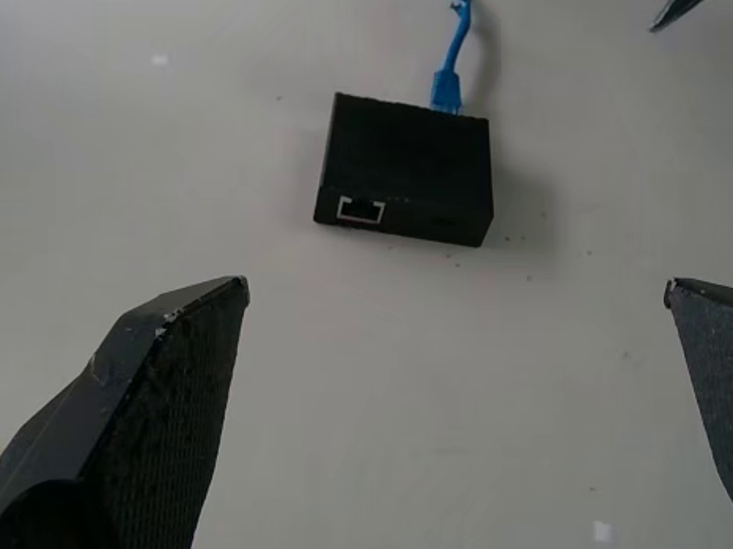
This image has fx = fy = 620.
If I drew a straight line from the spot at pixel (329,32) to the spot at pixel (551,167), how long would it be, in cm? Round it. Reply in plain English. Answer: Estimated: 11 centimetres.
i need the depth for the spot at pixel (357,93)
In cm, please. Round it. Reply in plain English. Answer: It's 24 centimetres away.
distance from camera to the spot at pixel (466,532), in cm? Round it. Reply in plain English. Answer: It's roughly 16 centimetres from the lens.
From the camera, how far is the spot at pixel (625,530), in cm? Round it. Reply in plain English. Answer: I'd say 16 centimetres.
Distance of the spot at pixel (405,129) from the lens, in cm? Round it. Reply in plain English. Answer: Approximately 21 centimetres.
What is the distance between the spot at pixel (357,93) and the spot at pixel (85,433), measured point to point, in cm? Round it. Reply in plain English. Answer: Roughly 20 centimetres in a straight line.
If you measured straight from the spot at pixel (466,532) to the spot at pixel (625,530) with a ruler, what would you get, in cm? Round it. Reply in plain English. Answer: I get 4 centimetres.
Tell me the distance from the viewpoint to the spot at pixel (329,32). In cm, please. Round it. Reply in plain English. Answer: It's 26 centimetres away.
